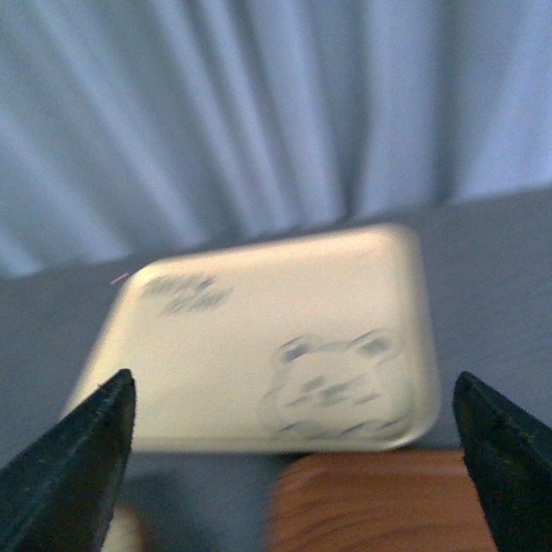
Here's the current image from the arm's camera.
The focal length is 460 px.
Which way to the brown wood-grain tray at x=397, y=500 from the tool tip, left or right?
Relative to the gripper, the brown wood-grain tray at x=397, y=500 is on the right.
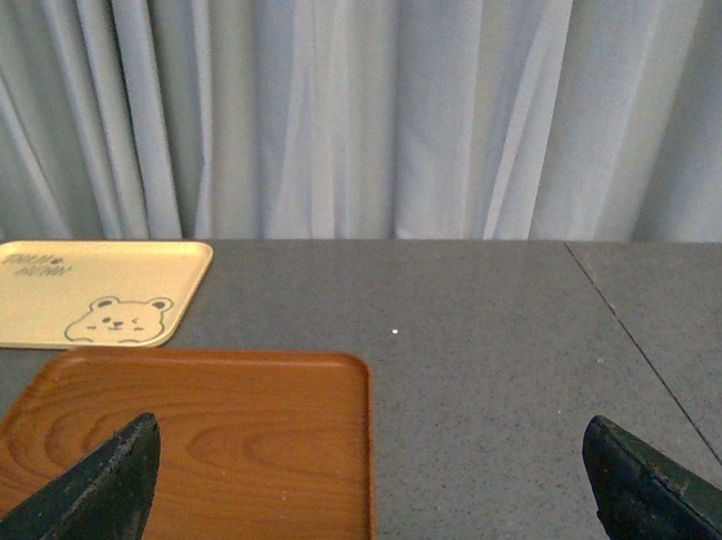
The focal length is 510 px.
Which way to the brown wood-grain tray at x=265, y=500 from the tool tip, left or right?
Relative to the gripper, the brown wood-grain tray at x=265, y=500 is on the left.
